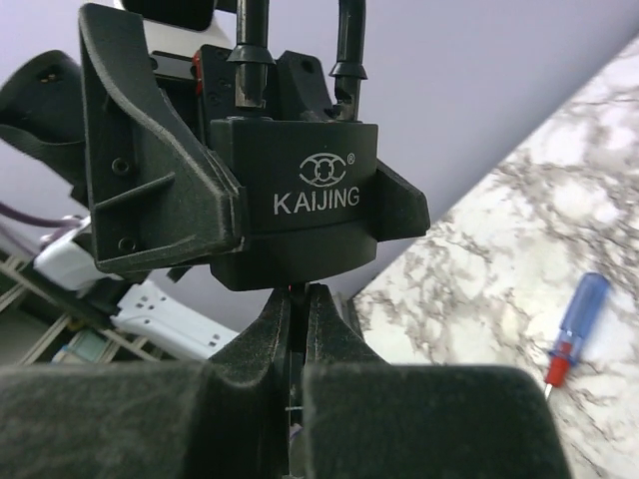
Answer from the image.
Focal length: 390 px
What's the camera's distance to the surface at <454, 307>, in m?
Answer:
Looks like 0.521 m.
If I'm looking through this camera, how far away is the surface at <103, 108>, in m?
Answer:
0.145 m.
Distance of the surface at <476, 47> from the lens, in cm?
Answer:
It's about 63.9 cm away.
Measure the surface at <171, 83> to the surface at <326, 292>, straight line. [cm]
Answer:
It's about 12.3 cm.
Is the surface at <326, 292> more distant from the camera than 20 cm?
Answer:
no
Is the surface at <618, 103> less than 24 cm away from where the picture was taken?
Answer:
no
